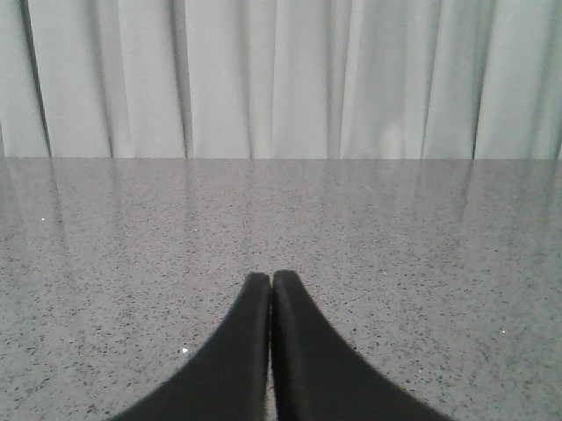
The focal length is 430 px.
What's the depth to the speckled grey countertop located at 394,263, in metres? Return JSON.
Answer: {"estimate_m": 0.409}
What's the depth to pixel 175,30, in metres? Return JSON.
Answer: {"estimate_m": 0.728}
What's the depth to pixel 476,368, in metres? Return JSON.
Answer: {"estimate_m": 0.279}
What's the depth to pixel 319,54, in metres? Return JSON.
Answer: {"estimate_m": 0.719}
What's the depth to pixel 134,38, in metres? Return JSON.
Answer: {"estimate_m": 0.709}
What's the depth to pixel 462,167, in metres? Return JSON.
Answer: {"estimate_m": 0.719}
